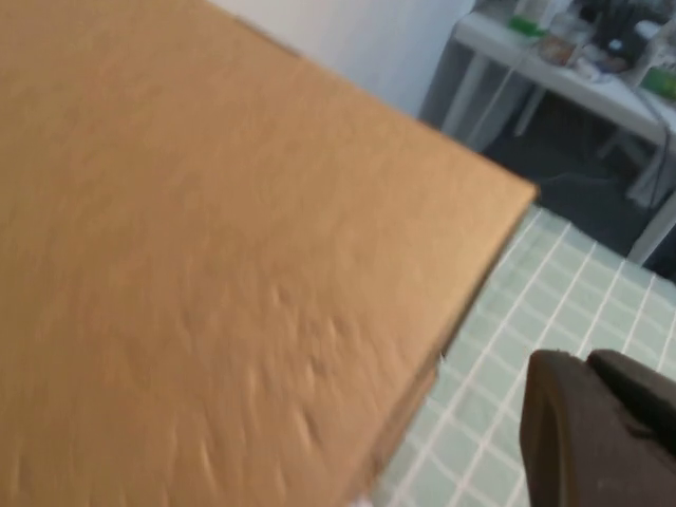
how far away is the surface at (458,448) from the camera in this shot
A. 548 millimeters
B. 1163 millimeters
A. 548 millimeters
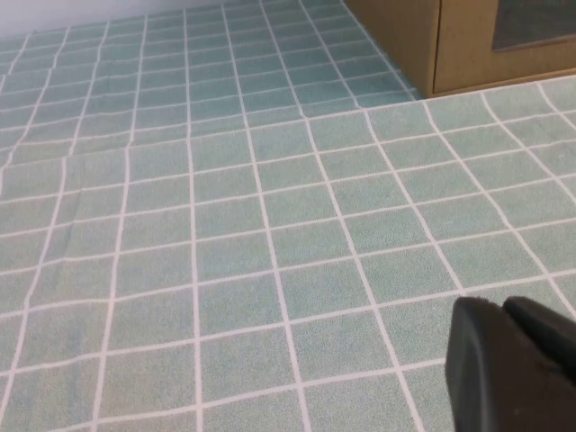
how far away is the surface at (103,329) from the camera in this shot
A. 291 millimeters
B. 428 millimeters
A. 291 millimeters
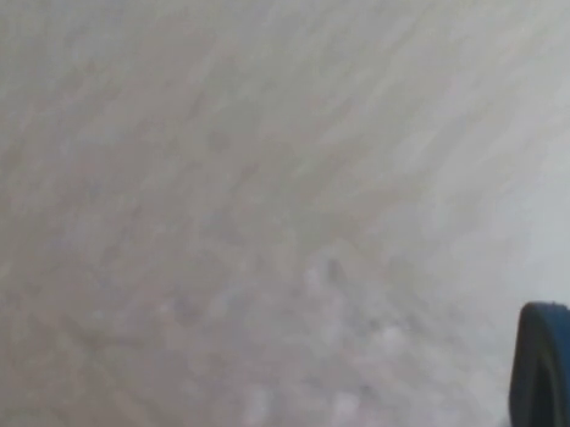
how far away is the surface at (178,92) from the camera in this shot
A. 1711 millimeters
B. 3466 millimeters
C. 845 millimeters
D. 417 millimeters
D. 417 millimeters
